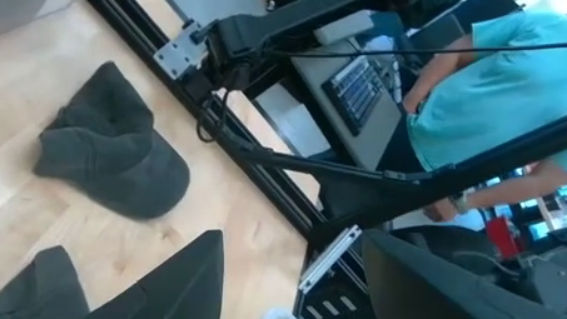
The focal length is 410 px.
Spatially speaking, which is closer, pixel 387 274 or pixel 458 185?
pixel 387 274

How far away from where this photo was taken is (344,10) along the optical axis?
0.606 metres

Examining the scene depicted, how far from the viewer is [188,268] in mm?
80

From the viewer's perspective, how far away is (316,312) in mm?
877

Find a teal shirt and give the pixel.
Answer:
[498,80]

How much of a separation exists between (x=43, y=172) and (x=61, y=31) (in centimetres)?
22.3

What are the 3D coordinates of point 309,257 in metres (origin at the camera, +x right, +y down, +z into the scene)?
(0.048, 0.184, 0.764)

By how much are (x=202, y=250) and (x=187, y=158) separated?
1.776ft

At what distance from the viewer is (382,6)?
604 millimetres

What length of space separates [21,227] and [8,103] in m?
0.143

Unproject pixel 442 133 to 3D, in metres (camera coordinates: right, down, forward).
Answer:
(0.507, -0.084, 1.350)

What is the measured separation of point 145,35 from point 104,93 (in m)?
0.190

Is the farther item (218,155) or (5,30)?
(218,155)

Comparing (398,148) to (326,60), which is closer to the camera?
(326,60)

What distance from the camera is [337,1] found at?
596mm

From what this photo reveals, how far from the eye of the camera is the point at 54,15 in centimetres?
52.7

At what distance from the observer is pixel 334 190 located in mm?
871

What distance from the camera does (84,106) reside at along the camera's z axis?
482 mm
